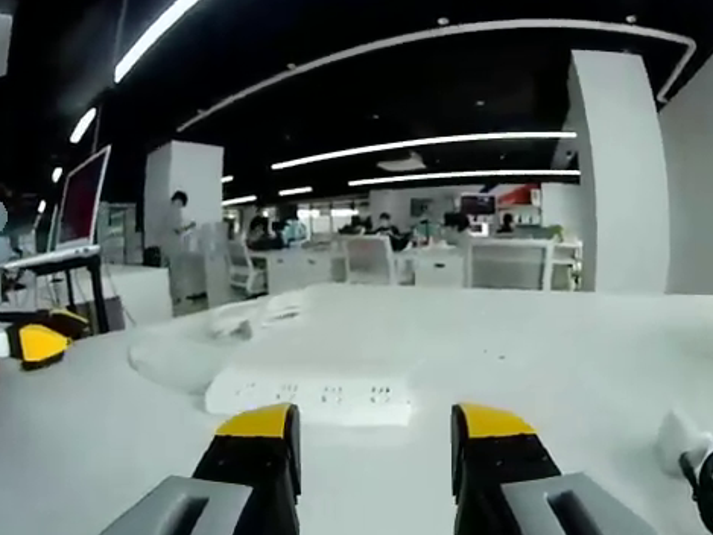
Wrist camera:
**Given 1000 cm, is the spot at (161,170) nearer the camera than that? Return a boolean.**
True

**Give me the range from the camera to the spot at (374,181).**
481 cm

**What is the distance between the spot at (617,277) and the spot at (371,163), measured point to point?**
373 cm

**Give me the depth of the spot at (617,277).**
194 cm

**Determine whether the spot at (434,354) or the spot at (371,163) is closer to the camera.**
The spot at (434,354)

**Along the viewing direction, how far away is the spot at (312,406)?**
29 cm

